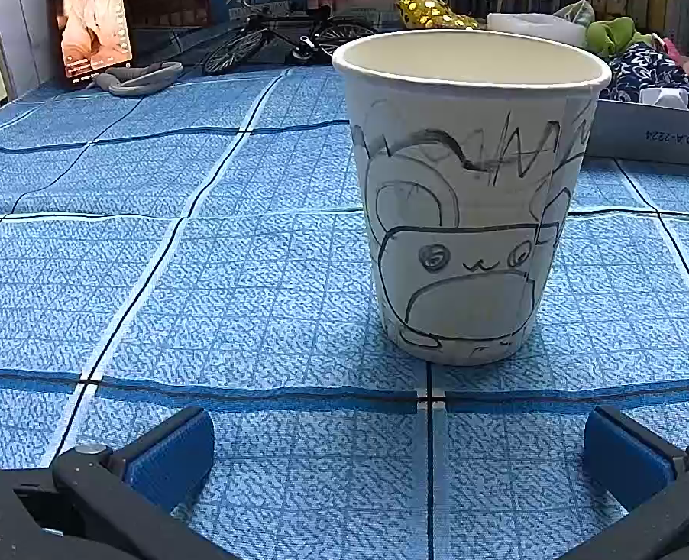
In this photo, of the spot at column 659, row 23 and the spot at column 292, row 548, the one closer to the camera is the spot at column 292, row 548.
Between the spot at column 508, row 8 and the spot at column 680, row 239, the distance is 422 millimeters.
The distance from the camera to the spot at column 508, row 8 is 544 millimeters.
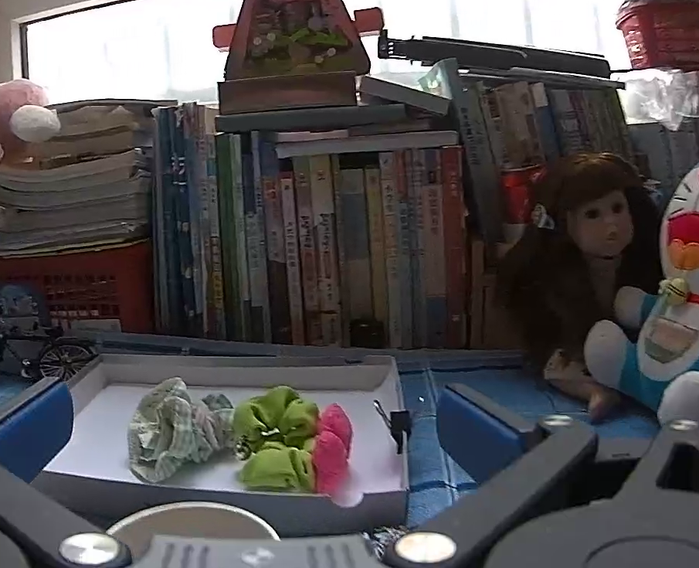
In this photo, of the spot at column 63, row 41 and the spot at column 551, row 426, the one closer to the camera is the spot at column 551, row 426.
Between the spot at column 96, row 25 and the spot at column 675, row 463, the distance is 986 millimeters.
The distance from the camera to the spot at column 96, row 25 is 820 millimeters.
